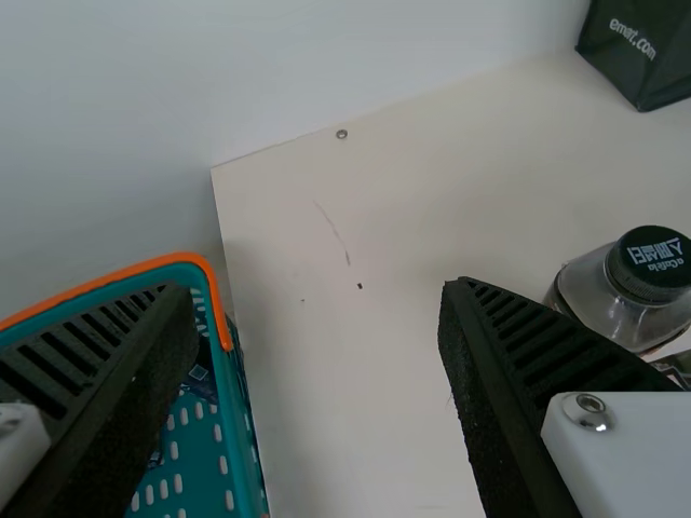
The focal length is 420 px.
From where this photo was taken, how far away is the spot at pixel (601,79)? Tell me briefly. 49.2 cm from the camera.
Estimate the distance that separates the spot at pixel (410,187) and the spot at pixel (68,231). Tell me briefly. About 43.6 cm, straight-line.
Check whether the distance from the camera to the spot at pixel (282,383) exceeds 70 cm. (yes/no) no
